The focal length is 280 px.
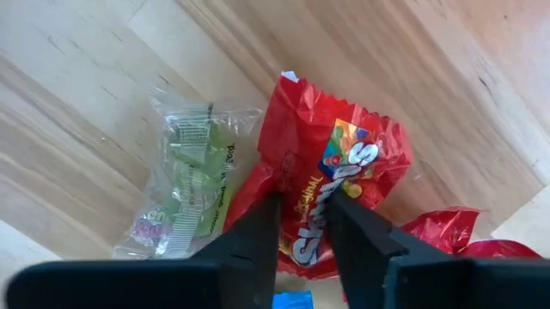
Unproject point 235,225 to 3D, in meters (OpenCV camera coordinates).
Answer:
(-0.012, 0.019, 0.075)

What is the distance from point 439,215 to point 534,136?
55mm

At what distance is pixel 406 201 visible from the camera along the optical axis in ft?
0.394

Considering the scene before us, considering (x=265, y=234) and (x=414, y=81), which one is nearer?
(x=265, y=234)

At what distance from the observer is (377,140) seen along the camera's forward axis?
0.089m

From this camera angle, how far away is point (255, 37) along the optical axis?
0.098 metres

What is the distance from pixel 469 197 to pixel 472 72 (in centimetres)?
5.4

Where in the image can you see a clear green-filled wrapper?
(191, 175)

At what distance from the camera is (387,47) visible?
0.103 meters

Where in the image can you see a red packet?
(331,185)

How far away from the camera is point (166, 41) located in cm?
9.5

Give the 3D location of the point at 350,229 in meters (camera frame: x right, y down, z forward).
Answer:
(0.020, 0.021, 0.079)

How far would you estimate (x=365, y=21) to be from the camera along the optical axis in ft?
0.328

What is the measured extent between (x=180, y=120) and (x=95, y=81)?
3.1 cm

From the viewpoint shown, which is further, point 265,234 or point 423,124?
point 423,124

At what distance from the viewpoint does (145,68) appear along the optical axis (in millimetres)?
97

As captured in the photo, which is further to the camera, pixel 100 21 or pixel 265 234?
pixel 100 21

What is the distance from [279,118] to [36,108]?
86mm

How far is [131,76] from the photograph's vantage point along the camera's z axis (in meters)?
0.097
